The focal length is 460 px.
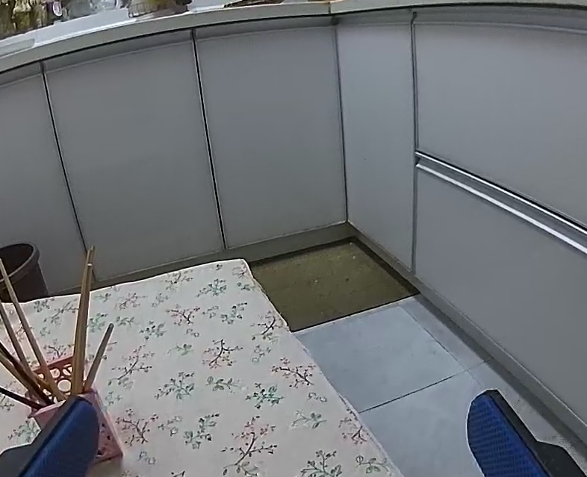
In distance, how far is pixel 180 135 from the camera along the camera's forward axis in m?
1.21

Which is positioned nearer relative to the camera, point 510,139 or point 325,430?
point 325,430

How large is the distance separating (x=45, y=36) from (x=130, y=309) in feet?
4.30

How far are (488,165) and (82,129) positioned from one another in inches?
38.38

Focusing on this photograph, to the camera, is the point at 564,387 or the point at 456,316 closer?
the point at 564,387

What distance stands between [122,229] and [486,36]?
103.6 cm

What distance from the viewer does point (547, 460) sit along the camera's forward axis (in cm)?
7.4

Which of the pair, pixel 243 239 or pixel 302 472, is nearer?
pixel 302 472

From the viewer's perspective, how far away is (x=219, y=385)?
53.1 centimetres

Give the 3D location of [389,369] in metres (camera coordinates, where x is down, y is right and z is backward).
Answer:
(0.287, 0.214, -0.976)

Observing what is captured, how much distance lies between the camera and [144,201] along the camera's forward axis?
48.69 inches

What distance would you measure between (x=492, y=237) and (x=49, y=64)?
3.650 feet

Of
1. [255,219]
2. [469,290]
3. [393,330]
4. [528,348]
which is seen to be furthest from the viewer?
[255,219]

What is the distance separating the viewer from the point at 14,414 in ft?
1.59

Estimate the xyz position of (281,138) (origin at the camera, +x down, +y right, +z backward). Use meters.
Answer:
(-0.289, -0.033, -1.309)

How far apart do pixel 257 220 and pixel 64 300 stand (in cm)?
73.5

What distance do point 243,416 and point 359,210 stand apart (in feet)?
3.21

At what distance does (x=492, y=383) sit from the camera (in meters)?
0.89

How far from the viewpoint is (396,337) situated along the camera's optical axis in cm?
107.3

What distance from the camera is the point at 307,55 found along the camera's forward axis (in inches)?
48.63

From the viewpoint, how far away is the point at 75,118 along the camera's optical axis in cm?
108.2

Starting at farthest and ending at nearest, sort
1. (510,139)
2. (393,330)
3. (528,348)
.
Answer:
(393,330) > (528,348) > (510,139)

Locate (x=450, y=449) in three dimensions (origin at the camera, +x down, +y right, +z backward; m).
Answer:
(0.387, 0.295, -0.755)
